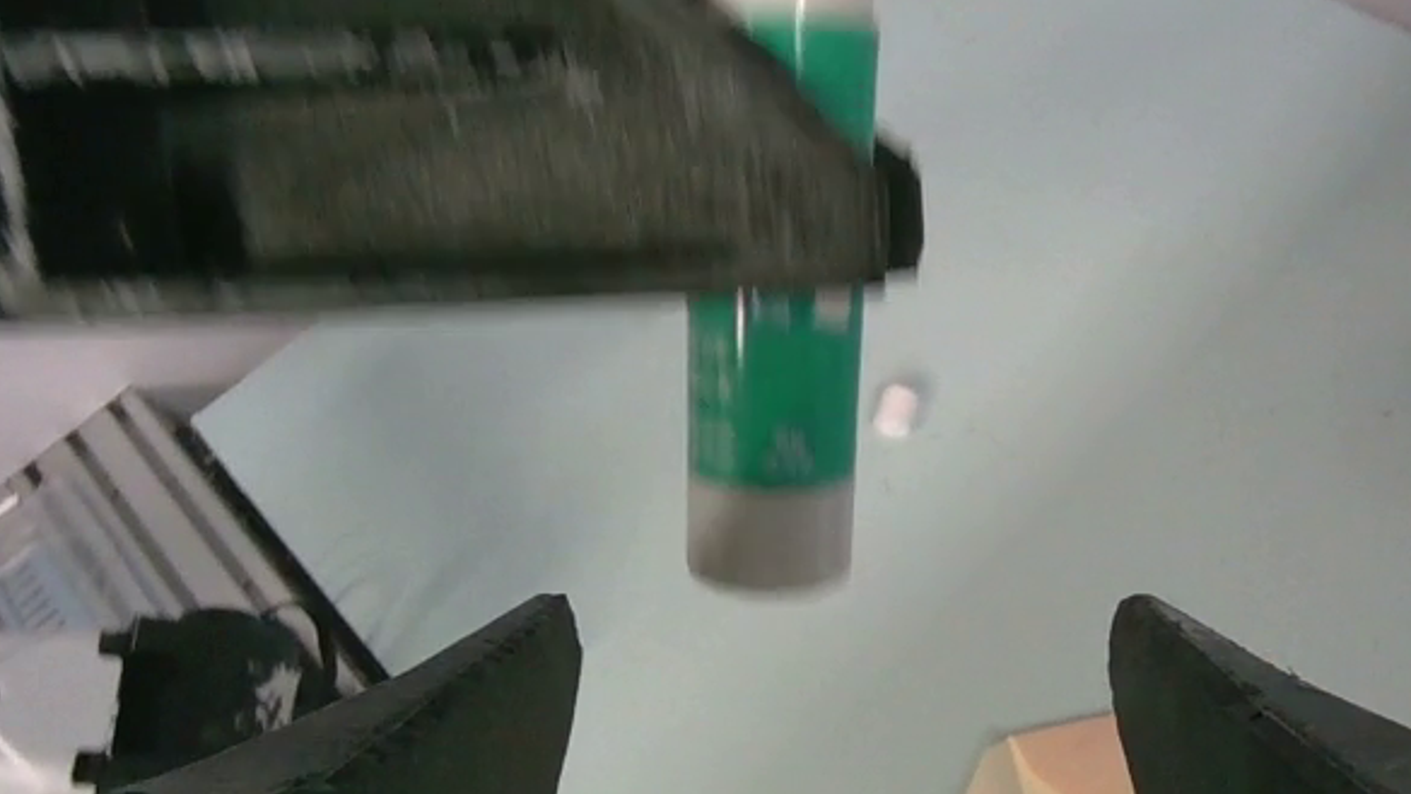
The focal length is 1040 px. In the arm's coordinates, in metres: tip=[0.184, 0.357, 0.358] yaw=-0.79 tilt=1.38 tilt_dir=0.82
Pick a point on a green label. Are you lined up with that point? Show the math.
Green label: pixel (773, 348)
Going straight down, the gripper lands at: (838, 618)
Gap right in the image ≈ 0.003 m
Gap up in the image ≈ 0.008 m
Image right, in the arm's axes = (cos(yaw), sin(yaw)) = (cos(-0.79), sin(-0.79)) = (0.704, -0.710)
Image up, in the arm's axes = (-sin(yaw), cos(yaw)) = (0.710, 0.704)
Move = gap right * image right + gap up * image up = 0.003 * (0.704, -0.710) + 0.008 * (0.710, 0.704) = (0.008, 0.004) m
Goal = tip + move = (0.184, 0.357) + (0.008, 0.004) = (0.192, 0.361) m
Length of the move = sqrt(0.008^2 + 0.004^2) = 0.009 m
Lined up (within 0.02 m)? 0.009 < 0.02, so yes
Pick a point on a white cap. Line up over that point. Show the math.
White cap: pixel (768, 536)
Going straight down, the gripper lands at: (838, 618)
Gap right in the image ≈ -0.001 m
Gap up in the image ≈ -0.006 m (measured in the arm's xy plane; from this camera angle, the point appears above the landing spot)
Image right, in the arm's axes = (cos(yaw), sin(yaw)) = (cos(-0.79), sin(-0.79)) = (0.704, -0.710)
Image up, in the arm's axes = (-sin(yaw), cos(yaw)) = (0.710, 0.704)
Move = gap right * image right + gap up * image up = -0.001 * (0.704, -0.710) + (-0.006) * (0.710, 0.704) = (-0.005, -0.004) m
Goal = tip + move = (0.184, 0.357) + (-0.005, -0.004) = (0.179, 0.353) m
Length of the move = sqrt((-0.005)^2 + (-0.004)^2) = 0.006 m
Lined up already (within 0.02 m)? 0.006 < 0.02, so yes
